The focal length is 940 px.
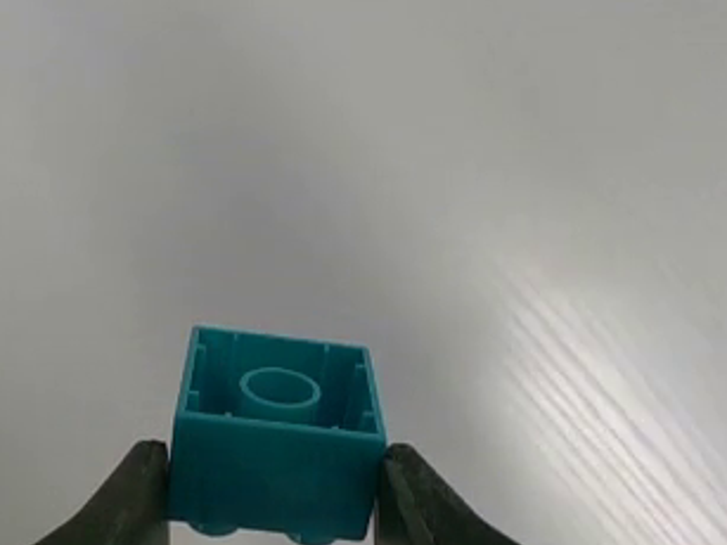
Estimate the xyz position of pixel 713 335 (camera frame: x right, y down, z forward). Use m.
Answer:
(0.135, 0.025, 0.371)

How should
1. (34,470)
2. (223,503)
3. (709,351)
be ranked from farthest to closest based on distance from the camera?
(34,470) > (709,351) > (223,503)

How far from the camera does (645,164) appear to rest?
0.38 m

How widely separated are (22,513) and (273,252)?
16.1 centimetres

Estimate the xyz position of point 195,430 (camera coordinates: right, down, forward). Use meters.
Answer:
(-0.025, 0.023, 0.135)

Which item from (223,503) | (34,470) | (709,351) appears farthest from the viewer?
(34,470)

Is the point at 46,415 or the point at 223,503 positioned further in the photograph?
the point at 46,415

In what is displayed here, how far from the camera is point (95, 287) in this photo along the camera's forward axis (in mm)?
399

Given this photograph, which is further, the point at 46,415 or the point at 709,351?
the point at 46,415

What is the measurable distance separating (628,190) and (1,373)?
0.28m

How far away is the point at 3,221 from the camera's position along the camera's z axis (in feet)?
1.33

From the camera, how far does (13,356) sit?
1.317ft

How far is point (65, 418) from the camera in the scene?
15.64 inches

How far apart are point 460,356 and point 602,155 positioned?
0.320 ft

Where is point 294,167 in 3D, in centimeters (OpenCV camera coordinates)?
(-2.9, -4.4, 39.3)

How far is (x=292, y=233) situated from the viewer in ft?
1.28

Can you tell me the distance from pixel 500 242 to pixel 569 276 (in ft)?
0.10

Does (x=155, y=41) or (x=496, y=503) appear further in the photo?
(x=155, y=41)

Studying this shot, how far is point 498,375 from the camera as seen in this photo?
0.38 m

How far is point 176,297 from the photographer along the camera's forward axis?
39.5 cm

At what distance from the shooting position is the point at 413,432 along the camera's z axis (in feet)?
1.25

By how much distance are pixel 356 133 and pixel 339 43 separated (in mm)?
38

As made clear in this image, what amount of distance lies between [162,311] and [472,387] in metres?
0.13
